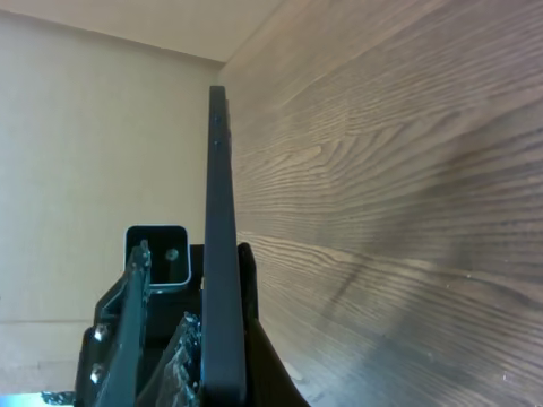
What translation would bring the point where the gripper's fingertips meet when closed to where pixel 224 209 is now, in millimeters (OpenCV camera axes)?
(-2, -33, 3)

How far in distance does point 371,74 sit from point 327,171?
11.6 cm

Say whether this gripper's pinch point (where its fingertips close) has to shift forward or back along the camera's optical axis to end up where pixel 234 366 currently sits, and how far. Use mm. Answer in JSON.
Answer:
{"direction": "back", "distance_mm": 29}

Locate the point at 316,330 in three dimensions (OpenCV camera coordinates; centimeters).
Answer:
(5.1, 14.9, 43.8)

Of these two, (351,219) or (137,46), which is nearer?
(351,219)

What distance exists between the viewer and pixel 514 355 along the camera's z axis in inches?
9.71

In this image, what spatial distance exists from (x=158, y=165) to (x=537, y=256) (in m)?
0.738

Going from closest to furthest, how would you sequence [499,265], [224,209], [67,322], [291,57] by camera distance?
[224,209] < [499,265] < [291,57] < [67,322]

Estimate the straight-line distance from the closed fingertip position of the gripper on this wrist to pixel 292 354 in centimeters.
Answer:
42.0

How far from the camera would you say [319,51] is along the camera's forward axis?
1.571 feet

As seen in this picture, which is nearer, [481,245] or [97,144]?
[481,245]

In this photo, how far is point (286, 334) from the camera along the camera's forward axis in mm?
499

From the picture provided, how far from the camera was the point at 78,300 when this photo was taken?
72.3 centimetres

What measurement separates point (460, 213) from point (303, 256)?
0.222 meters

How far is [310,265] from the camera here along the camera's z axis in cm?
46.1

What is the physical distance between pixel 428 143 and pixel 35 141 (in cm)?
71.1

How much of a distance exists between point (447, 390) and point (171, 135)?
0.739 metres

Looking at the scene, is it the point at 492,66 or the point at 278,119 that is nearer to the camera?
the point at 492,66

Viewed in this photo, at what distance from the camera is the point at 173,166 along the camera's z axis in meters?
0.851

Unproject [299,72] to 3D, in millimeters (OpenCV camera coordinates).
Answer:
(38, -184, 524)

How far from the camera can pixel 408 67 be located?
34.4 cm

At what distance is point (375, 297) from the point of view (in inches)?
14.09

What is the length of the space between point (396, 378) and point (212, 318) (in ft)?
1.012

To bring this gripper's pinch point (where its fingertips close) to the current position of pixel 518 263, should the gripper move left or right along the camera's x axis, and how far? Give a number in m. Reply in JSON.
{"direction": "right", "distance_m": 0.166}

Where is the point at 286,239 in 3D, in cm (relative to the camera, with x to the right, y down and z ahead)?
(2.0, 5.0, 51.9)

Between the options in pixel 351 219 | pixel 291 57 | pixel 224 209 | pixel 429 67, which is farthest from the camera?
pixel 291 57

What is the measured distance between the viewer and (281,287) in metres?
0.522
